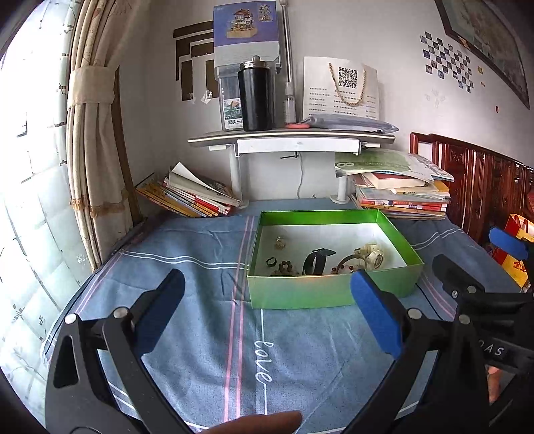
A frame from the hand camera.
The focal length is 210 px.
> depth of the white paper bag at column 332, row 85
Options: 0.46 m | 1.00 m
0.46 m
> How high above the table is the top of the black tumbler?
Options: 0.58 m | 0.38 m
0.38 m
